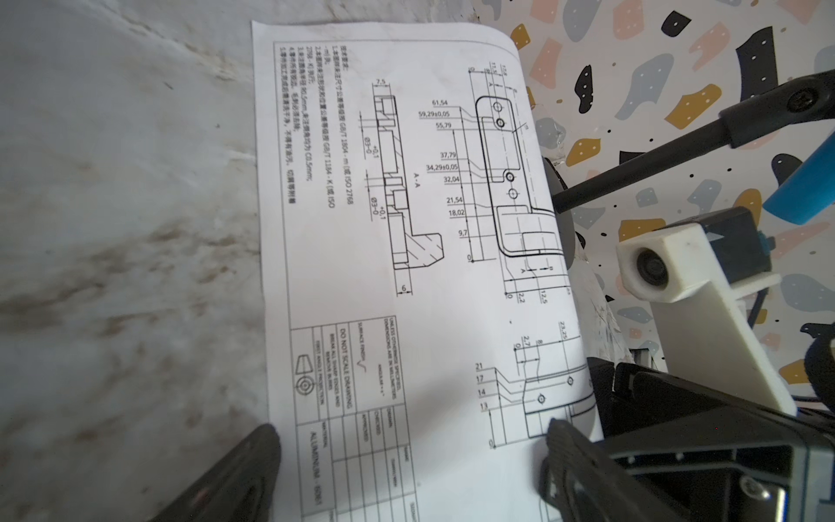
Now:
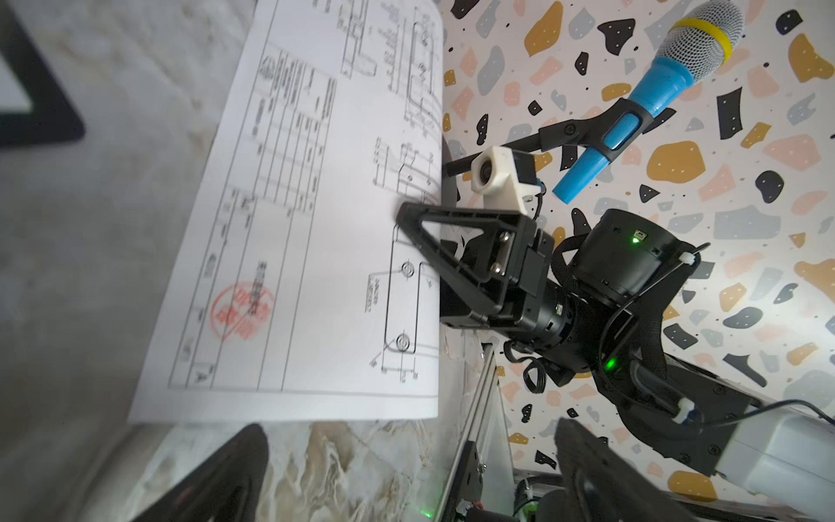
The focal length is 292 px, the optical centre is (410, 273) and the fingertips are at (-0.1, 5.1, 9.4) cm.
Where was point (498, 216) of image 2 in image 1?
[734, 457]
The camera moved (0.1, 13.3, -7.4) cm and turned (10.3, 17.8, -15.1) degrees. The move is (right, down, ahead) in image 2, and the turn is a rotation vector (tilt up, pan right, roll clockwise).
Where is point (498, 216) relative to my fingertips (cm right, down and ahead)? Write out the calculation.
Same point in image 1: (734, 457)
Lens distortion: small
With the camera's turn undone = (734, 457) rotated by (-10.3, -17.8, 15.1) degrees = (555, 548)
Shift in y = 548 - 216 = 332 px
Pixels from centre = 548 - 273 = 275 px
Depth = (focal length · move down - pixels from centre · move ahead) / shift = (292 · 13.3 - 275 · (-7.4)) / 332 = (3883.6 - (-2035)) / 332 = 5918.6 / 332 = 17.8 cm
Right of the camera ≈ 5.4 cm
Down from the camera ≈ -3.2 cm
From the fingertips = (right, down, depth) - fingertips = (5.4, -3.2, 17.8) - (-0.1, 5.1, 9.4) = (5.5, -8.3, 8.4) cm
Would the fingertips close on that exact spot? no
